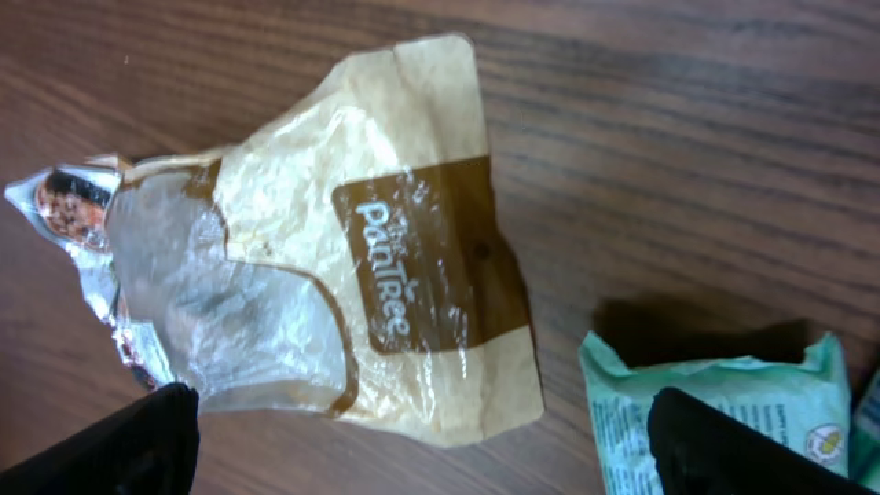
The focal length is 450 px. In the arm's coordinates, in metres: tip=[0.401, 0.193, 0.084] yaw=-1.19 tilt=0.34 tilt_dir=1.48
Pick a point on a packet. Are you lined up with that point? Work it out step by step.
Packet: pixel (312, 290)
Going straight down, the gripper lands at: (501, 282)
Error right in the picture ≈ -0.074 m
Error up in the picture ≈ -0.007 m
Picture right, in the arm's axes = (cos(yaw), sin(yaw)) = (cos(-1.19), sin(-1.19)) = (0.372, -0.928)
Picture up, in the arm's axes = (-sin(yaw), cos(yaw)) = (0.928, 0.372)
Move = error right × picture right + error up × picture up = -0.074 × (0.372, -0.928) + (-0.007) × (0.928, 0.372) = (-0.034, 0.066) m
New position = tip + move = (0.401, 0.193) + (-0.034, 0.066) = (0.367, 0.259) m
Length of the move = √((-0.034)² + 0.066²) = 0.074 m
Lined up (within 0.02 m)? 0.074 ≥ 0.02, so no
